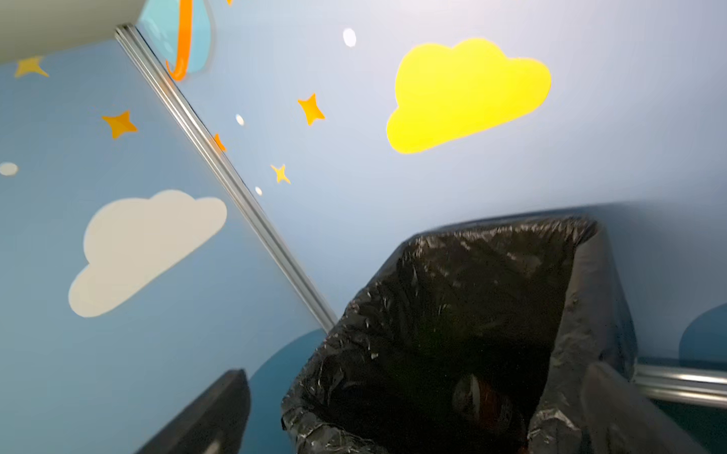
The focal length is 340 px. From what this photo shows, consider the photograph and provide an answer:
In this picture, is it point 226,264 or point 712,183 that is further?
point 226,264

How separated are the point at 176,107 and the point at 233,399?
2.678 feet

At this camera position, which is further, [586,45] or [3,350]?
[3,350]

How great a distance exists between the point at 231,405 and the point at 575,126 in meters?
0.41

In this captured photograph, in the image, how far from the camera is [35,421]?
64.0cm

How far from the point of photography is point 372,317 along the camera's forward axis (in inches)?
18.31

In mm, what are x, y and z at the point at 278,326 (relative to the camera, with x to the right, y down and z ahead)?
(-203, 226, 900)

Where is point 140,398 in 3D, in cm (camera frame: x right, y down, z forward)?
(-40.8, 29.5, 72.5)

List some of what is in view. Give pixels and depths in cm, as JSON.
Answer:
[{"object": "dim brown bottle", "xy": [482, 402], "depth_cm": 53.9}, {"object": "black liner", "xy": [442, 331], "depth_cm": 54.5}]

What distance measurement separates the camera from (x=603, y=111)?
33.7cm

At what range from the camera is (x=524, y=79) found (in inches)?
14.33

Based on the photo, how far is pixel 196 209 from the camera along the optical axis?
0.80 metres

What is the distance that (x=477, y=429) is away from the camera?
1.763 ft

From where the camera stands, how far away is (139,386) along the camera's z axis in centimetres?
72.5

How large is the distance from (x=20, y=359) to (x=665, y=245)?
0.96 metres

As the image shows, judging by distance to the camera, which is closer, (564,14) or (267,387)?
(564,14)

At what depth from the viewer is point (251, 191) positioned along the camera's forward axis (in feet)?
2.77

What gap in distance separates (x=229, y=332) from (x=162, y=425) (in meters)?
0.18
